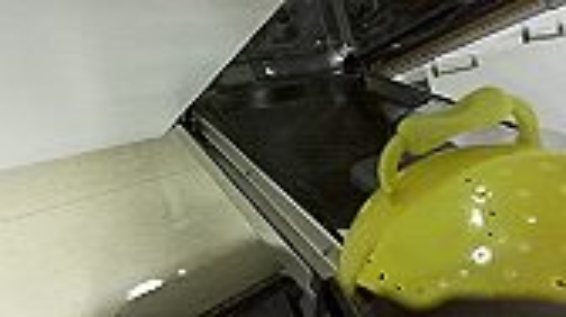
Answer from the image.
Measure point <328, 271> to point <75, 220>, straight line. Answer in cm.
about 67.9 cm
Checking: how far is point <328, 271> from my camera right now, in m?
about 0.327 m
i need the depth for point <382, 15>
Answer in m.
about 0.785 m
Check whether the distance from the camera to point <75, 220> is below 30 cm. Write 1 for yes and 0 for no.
0
